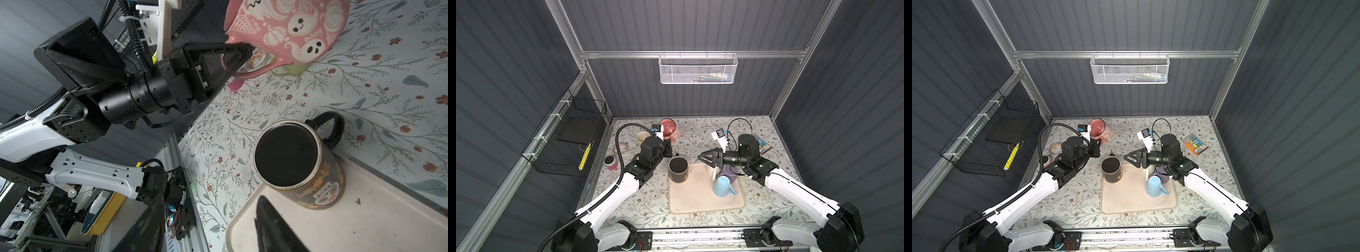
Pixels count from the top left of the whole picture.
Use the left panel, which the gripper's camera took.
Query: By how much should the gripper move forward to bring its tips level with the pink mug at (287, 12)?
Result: Roughly 12.5 centimetres ahead of the tips.
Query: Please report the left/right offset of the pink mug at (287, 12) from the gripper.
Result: It's 7.9 centimetres to the right.
